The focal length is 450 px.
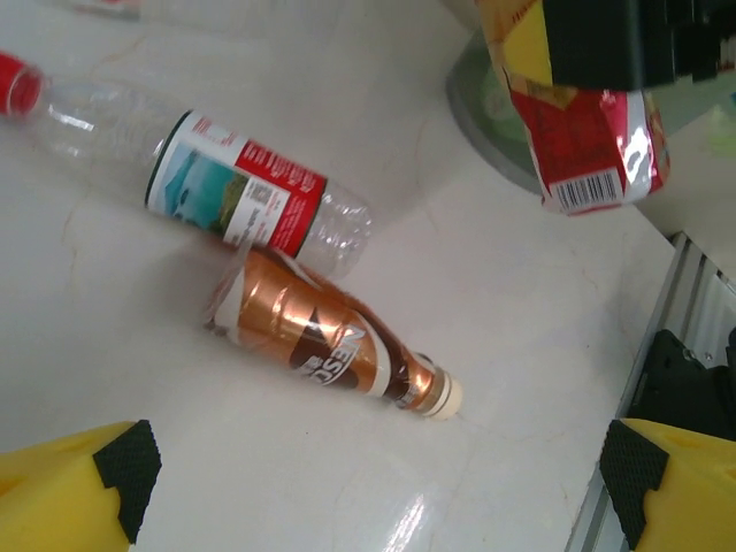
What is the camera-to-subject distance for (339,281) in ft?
1.06

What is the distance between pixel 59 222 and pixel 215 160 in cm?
9.7

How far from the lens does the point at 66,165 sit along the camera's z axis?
272mm

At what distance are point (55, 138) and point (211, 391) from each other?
0.17 metres

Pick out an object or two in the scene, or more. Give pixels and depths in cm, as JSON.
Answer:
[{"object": "brown bottle", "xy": [322, 342], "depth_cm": 23.4}, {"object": "table", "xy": [518, 378], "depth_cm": 35.6}, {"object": "red-capped bottle", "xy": [248, 190], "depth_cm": 25.6}]

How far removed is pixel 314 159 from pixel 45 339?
224 millimetres

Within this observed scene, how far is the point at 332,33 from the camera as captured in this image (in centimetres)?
45.6

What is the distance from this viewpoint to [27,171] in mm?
260

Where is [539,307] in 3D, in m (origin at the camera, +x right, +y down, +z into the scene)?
(0.154, 0.029, 0.407)

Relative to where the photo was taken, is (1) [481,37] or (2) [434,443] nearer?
(2) [434,443]

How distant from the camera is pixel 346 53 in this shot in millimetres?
452

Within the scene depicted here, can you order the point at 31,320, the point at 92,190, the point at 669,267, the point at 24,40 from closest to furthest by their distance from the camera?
the point at 31,320
the point at 92,190
the point at 24,40
the point at 669,267

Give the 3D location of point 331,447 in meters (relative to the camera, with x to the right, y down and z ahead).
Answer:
(-0.022, 0.102, 0.267)

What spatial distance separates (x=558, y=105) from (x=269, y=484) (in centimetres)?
24.7

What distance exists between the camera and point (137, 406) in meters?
0.23

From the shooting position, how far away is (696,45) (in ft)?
0.63

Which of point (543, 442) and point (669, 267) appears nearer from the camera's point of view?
point (543, 442)

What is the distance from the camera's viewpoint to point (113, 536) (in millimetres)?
81
